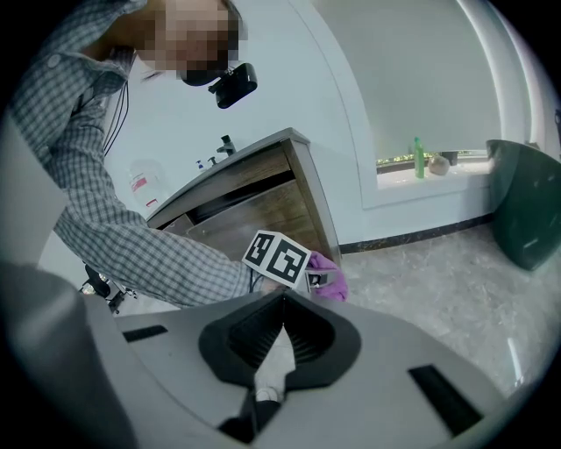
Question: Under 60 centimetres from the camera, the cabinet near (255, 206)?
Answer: yes

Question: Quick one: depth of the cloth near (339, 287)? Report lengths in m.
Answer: The depth is 0.265 metres.

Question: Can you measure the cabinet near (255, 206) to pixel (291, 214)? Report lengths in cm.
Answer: It's about 8.3 centimetres.

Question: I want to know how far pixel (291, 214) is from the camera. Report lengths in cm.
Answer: I'd estimate 29.1 centimetres.

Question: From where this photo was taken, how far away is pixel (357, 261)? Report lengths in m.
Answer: Approximately 0.827 metres.

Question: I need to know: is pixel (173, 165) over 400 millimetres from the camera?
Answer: yes

